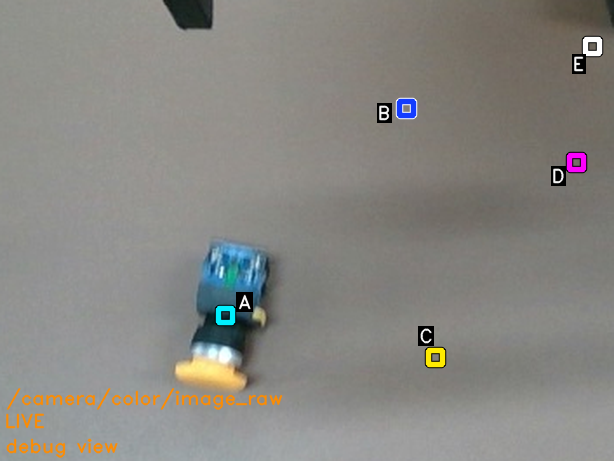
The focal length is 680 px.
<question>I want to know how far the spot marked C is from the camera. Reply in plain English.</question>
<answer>Estimated at 15.3 inches.</answer>
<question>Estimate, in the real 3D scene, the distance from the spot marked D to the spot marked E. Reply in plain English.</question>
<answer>The distance is about 3.6 inches.</answer>
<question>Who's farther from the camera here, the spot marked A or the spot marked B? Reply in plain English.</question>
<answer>The farther one is the spot marked B.</answer>
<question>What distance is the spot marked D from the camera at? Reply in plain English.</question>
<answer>16.9 inches or so.</answer>
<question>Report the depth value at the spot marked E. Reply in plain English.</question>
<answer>18.0 inches from the camera.</answer>
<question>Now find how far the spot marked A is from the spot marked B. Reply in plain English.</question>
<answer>7.1 inches or so.</answer>
